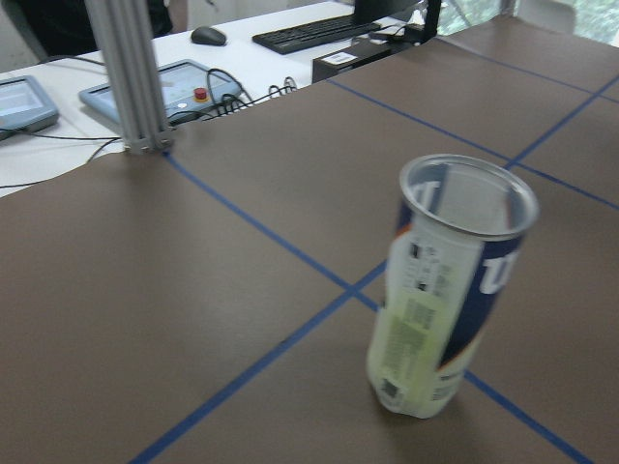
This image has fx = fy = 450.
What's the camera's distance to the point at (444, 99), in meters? 0.949 m
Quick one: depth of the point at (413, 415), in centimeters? 36.6 cm
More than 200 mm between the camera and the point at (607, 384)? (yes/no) Yes
